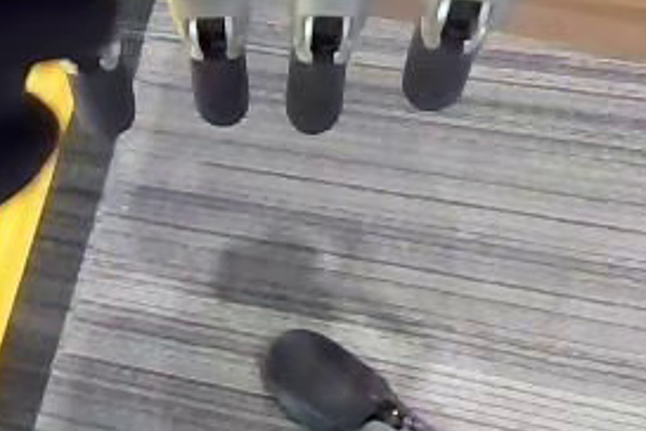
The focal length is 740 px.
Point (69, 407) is 0 cm above the floor.
